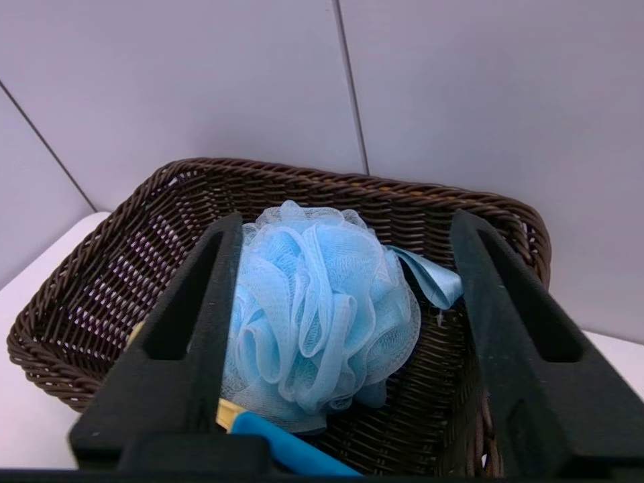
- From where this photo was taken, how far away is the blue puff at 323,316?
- Roughly 22 cm.
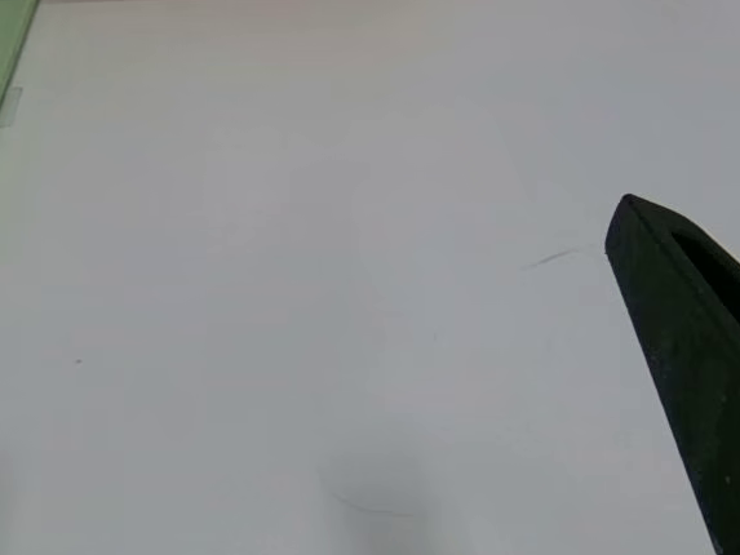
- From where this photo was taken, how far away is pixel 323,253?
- Roughly 28 cm.
